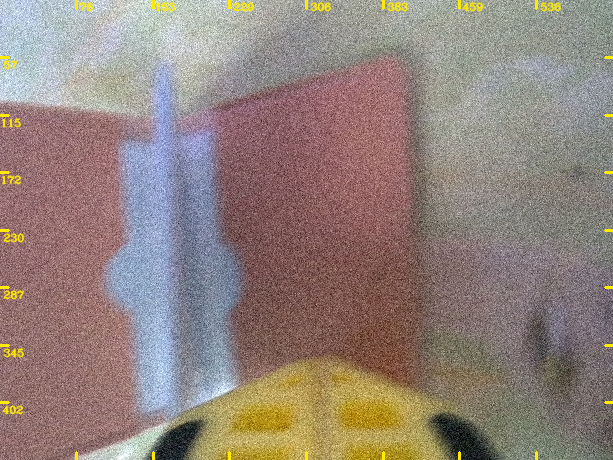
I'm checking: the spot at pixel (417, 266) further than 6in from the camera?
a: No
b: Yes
a: No
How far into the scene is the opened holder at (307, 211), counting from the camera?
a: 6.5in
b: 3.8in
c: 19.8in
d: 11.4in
b: 3.8in
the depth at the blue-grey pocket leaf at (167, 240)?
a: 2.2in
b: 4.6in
b: 4.6in
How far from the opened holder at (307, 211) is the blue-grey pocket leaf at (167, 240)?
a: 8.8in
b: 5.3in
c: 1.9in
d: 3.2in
c: 1.9in
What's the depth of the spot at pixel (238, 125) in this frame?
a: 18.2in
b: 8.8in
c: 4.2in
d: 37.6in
c: 4.2in
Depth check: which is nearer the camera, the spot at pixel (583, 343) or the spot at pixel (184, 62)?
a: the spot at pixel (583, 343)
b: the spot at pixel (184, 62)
a: the spot at pixel (583, 343)
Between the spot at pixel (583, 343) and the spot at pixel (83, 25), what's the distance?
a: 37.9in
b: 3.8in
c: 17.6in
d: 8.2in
d: 8.2in
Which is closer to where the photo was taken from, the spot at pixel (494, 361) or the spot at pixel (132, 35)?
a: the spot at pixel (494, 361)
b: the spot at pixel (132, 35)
a: the spot at pixel (494, 361)
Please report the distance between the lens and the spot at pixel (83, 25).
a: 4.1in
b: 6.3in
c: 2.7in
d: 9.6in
b: 6.3in
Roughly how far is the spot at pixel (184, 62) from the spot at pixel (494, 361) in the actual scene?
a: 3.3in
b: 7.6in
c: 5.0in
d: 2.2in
c: 5.0in
